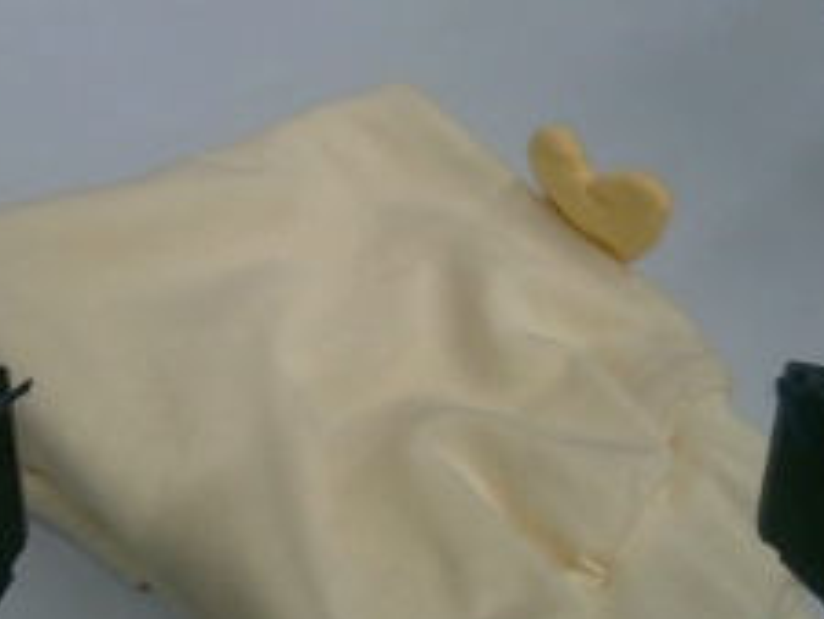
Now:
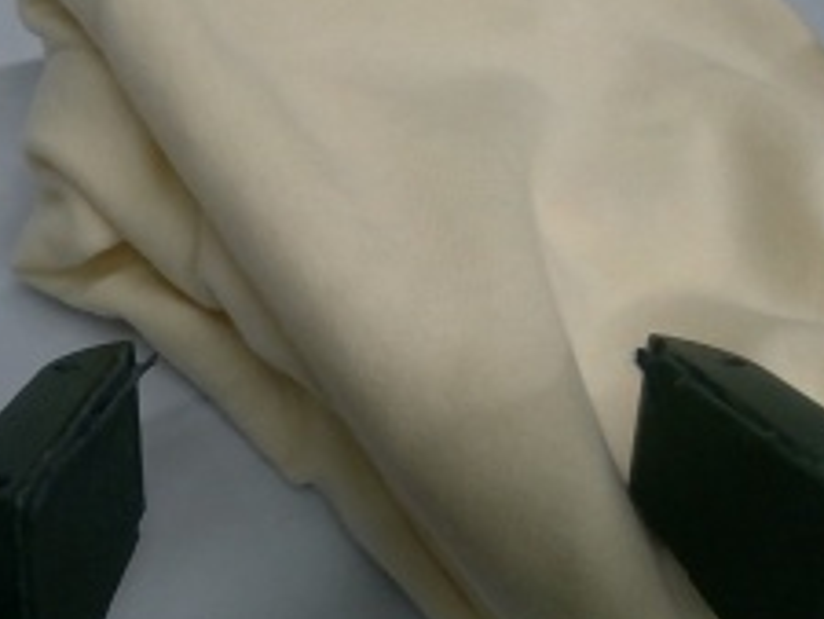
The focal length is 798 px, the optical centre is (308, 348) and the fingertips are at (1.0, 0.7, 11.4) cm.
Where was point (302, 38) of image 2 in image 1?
[84, 284]
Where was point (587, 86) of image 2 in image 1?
[336, 253]
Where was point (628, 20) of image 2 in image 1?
[375, 191]
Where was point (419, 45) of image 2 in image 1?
[184, 262]
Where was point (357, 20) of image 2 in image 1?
[132, 257]
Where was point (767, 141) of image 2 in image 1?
[463, 270]
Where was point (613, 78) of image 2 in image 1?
[360, 241]
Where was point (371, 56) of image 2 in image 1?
[141, 282]
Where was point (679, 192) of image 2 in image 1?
[401, 320]
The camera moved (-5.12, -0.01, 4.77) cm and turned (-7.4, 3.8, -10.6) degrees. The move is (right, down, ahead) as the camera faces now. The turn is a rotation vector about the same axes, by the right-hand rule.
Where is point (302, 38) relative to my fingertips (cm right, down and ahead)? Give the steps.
In image 1: (84, 284)
Lens distortion: small
Corrected for the turn = (84, 284) rotated by (7.4, -3.8, 10.6) degrees = (46, 129)
Shift in x = 46 − 302 = -256 px
Pixels from centre = 46 − 308 = -262 px
Depth = (focal length × move right − pixels from centre × move ahead) / shift = (798 × (-5.12) − (-262) × 4.77) / (-256) = (-4085.76 − (-1249.74)) / (-256) = -2836.02 / (-256) = 11.1 cm
Right of the camera = (x − centre x) × depth / focal length = (302 − 308) × 11.1 / 798 = -0.1 cm
Down from the camera = (y − centre y) × depth / focal length = (38 − 348) × 11.1 / 798 = -4.3 cm
From the fingertips = (right, down, depth) − fingertips = (-0.1, -4.3, 11.1) − (1.0, 0.7, 11.4) = (-1.1, -5.0, -0.3) cm
Between the fingers? no
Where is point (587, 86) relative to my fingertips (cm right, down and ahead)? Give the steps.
In image 1: (336, 253)
Lens distortion: small
Corrected for the turn = (336, 253) rotated by (7.4, -3.8, 10.6) degrees = (310, 149)
Shift in x = 310 − 587 = -277 px
Pixels from centre = 310 − 308 = 2 px
Depth = (focal length × move right − pixels from centre × move ahead) / shift = (798 × (-5.12) − 2 × 4.77) / (-277) = (-4085.76 − 9.54) / (-277) = -4095.3 / (-277) = 14.8 cm
Right of the camera = (x − centre x) × depth / focal length = (587 − 308) × 14.8 / 798 = 5.2 cm
Down from the camera = (y − centre y) × depth / focal length = (86 − 348) × 14.8 / 798 = -4.9 cm
From the fingertips = (right, down, depth) − fingertips = (5.2, -4.9, 14.8) − (1.0, 0.7, 11.4) = (4.2, -5.6, 3.4) cm
Between the fingers? no
